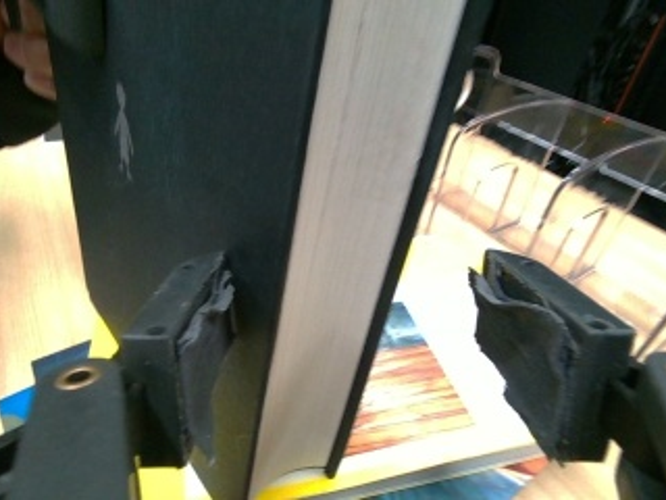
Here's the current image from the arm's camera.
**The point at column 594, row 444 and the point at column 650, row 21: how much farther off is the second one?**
about 1.667 m

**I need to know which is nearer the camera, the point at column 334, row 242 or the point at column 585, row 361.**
the point at column 585, row 361

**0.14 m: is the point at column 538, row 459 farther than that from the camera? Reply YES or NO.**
YES

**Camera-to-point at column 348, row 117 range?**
about 0.092 m

